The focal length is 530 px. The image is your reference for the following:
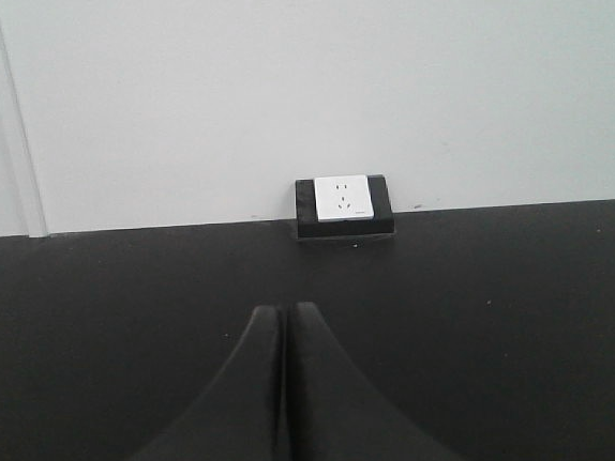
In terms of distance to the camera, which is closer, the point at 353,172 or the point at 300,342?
the point at 300,342

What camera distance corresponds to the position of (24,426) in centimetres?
43.7

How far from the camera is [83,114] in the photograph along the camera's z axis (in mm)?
790

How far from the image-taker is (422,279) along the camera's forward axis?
659mm

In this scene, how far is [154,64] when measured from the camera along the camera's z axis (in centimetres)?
77.0

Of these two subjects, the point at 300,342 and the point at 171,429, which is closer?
the point at 171,429

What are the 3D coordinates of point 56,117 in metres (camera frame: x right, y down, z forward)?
(-0.382, -0.173, 0.786)

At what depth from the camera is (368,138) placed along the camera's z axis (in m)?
0.839

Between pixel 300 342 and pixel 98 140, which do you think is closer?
pixel 300 342

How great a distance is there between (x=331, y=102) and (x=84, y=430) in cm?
56.9

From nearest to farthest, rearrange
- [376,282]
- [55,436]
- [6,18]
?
[55,436] → [376,282] → [6,18]

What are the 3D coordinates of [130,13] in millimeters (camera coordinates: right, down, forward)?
(-253, -311, 738)

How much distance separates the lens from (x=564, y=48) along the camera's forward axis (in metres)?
0.801

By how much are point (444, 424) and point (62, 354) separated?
0.367m

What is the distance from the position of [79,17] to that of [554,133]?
73.9cm

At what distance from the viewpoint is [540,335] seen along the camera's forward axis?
544 millimetres

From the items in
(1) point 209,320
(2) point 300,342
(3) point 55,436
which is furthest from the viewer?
(1) point 209,320

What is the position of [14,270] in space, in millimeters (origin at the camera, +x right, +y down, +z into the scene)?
(-402, 54, 717)

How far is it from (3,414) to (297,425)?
17.69 inches

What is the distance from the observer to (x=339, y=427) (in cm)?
7.2

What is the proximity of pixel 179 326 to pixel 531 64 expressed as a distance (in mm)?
639

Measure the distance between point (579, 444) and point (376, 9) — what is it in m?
0.603

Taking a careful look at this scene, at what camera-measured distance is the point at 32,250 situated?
78.0 centimetres
